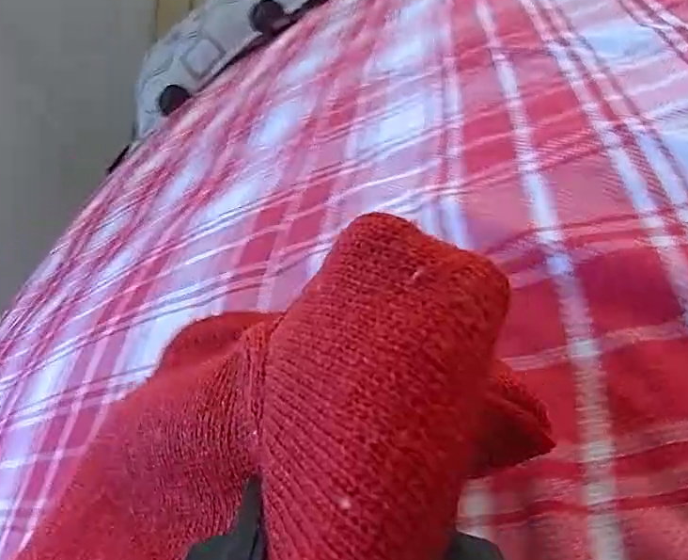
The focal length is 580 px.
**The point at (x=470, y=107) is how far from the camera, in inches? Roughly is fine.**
14 inches.

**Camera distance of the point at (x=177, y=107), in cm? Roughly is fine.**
117 centimeters.

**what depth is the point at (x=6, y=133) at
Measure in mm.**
1767 millimeters.

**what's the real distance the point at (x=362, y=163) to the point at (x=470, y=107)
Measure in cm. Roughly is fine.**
8 centimeters.

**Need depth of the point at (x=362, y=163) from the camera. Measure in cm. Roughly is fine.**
38 centimeters.

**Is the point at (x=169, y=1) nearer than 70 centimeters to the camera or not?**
No.

